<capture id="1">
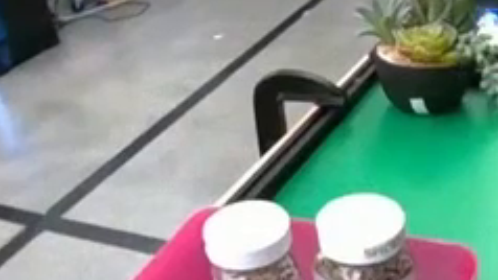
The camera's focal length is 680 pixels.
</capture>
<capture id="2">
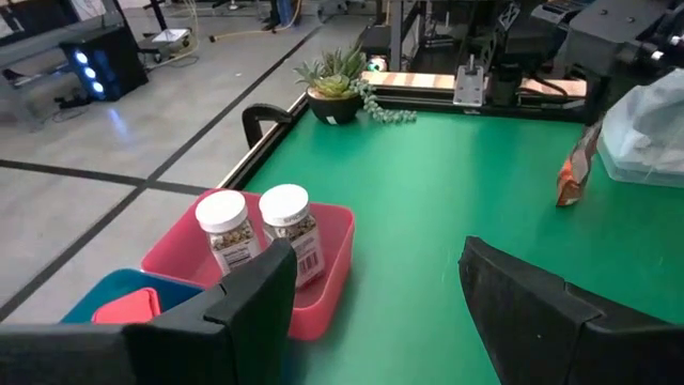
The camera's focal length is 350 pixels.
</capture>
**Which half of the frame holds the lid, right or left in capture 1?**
right

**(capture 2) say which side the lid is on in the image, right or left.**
left

